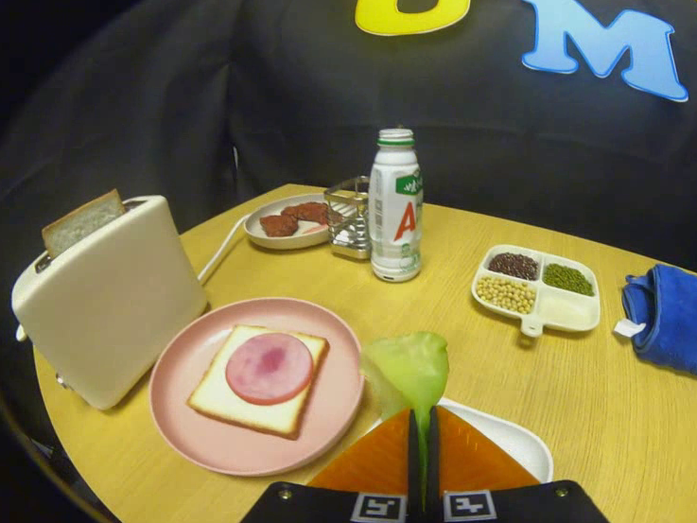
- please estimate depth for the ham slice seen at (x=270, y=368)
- Roughly 25.9 centimeters.
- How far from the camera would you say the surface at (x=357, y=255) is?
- The camera is 45.6 centimeters from the surface at (x=357, y=255).
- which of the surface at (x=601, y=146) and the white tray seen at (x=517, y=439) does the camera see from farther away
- the surface at (x=601, y=146)
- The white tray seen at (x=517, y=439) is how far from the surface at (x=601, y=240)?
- That's roughly 57.5 centimeters.
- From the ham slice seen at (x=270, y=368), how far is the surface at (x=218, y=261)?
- 33.7 centimeters or so.
